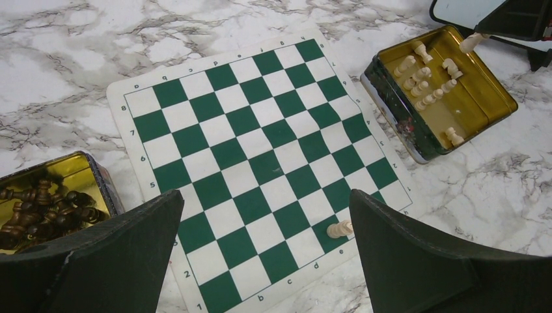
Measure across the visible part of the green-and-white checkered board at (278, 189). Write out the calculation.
True size ≈ 33.1 cm
Opposite edges: (226, 53), (313, 280)
Apparent size = √((313 - 226)² + (280 - 53)²) = 243 px
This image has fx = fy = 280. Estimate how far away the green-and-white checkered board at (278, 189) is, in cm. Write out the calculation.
Distance from the camera = focal length × true size / apparent size = 280 × 33.1 / 243 = 38.1 cm
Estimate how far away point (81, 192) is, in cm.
31.6
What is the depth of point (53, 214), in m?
0.293
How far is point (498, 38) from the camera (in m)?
0.503
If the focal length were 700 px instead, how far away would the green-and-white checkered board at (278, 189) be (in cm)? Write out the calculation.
Distance from the camera = focal length × true size / apparent size = 700 × 33.1 / 243 = 95.3 cm
